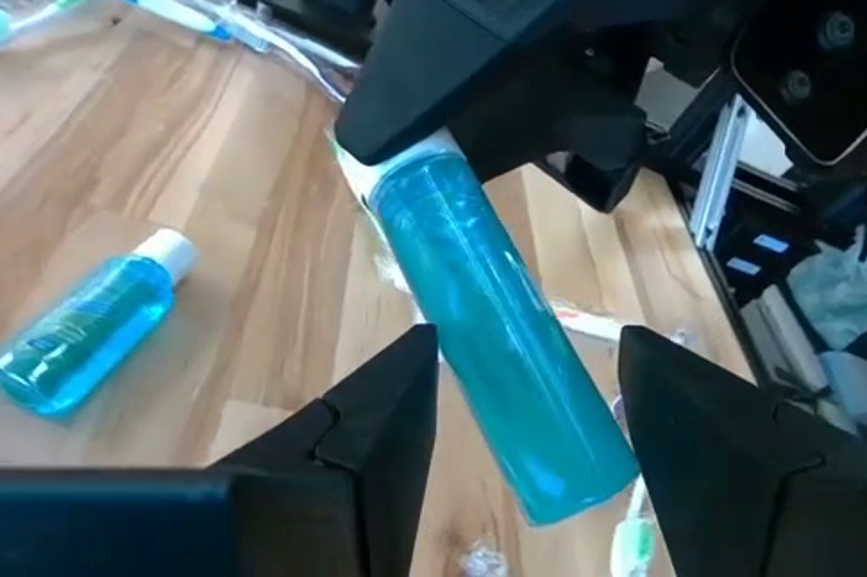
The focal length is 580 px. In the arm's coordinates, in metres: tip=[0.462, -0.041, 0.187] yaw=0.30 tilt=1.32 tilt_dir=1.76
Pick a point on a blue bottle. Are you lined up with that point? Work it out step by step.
Blue bottle: pixel (496, 354)
Spot straight below the gripper: (525, 365)
Gap right in the picture: about -0.005 m
Gap up in the picture: about 0.001 m
Picture right, in the arm's axes = (cos(yaw), sin(yaw)) = (cos(0.30), sin(0.30)) = (0.955, 0.296)
Picture up, in the arm's axes = (-sin(yaw), cos(yaw)) = (-0.296, 0.955)
Move = gap right * picture right + gap up * picture up = -0.005 * (0.955, 0.296) + 0.001 * (-0.296, 0.955) = (-0.005, -0.001) m
New position = tip + move = (0.462, -0.041) + (-0.005, -0.001) = (0.457, -0.042) m
Distance to move = sqrt((-0.005)^2 + (-0.001)^2) = 0.005 m
Lined up (within 0.02 m)? 0.005 < 0.02, so yes
